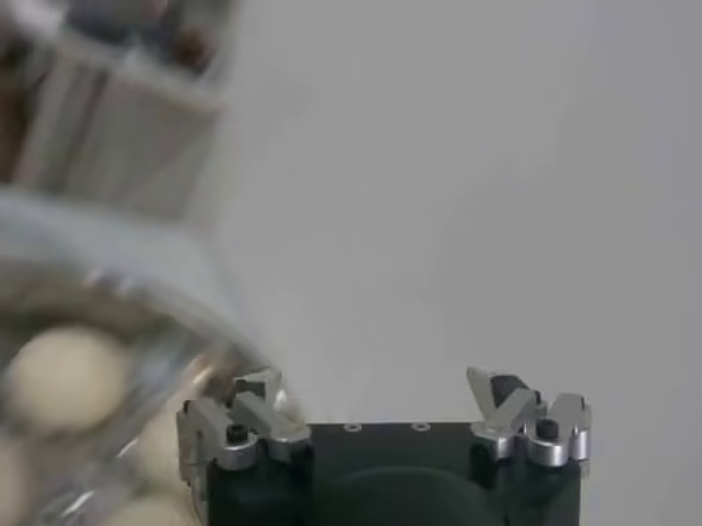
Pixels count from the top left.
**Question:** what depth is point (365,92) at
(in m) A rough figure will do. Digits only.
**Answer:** 0.61

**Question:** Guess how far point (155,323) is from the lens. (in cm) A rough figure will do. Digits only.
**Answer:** 38

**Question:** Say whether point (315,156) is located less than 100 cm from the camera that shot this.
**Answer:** yes

